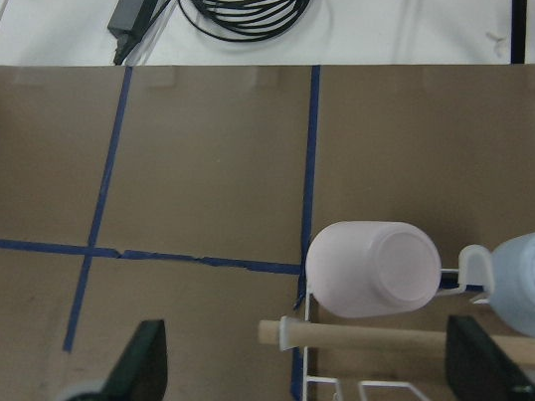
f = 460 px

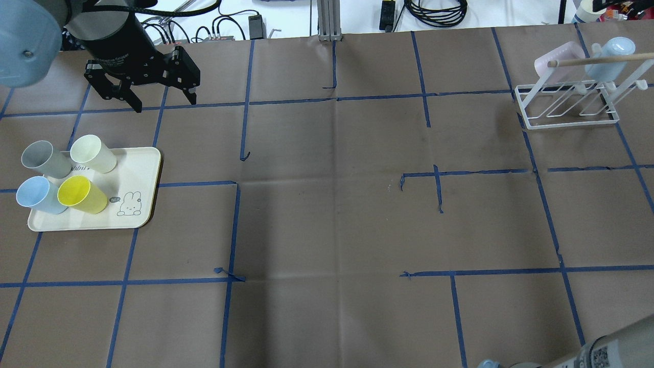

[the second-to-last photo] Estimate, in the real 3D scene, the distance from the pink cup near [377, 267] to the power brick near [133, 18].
Looks like 21.3in.
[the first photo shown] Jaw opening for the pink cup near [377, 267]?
About 2.6in across.
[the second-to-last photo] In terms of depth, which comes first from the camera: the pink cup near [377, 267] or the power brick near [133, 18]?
Pretty sure it's the pink cup.
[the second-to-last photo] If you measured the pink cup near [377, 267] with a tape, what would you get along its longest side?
3.9in or so.
